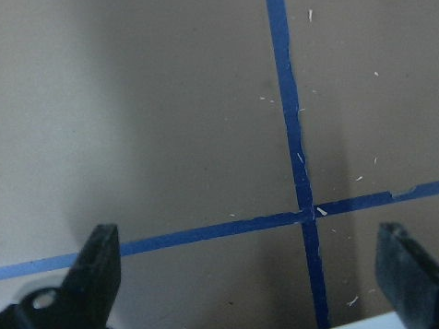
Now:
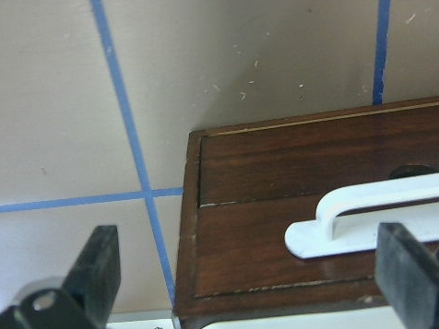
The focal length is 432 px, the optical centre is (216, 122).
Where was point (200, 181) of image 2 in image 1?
out of view
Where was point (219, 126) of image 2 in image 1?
out of view
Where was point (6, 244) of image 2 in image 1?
out of view
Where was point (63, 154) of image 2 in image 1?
out of view
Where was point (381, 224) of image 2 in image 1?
on the gripper
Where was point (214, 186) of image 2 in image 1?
out of view
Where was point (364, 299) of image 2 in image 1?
out of view
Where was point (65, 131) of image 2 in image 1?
out of view
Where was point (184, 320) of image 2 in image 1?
out of view
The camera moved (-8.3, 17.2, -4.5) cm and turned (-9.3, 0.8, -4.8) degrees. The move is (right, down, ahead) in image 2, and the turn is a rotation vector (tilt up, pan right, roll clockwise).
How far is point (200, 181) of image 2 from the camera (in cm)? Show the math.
Same point in image 1: out of view, so can't triangulate
Depth by eye ≈ 34.8 cm
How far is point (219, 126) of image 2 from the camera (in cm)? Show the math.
Same point in image 1: out of view, so can't triangulate
Depth by eye ≈ 42.1 cm
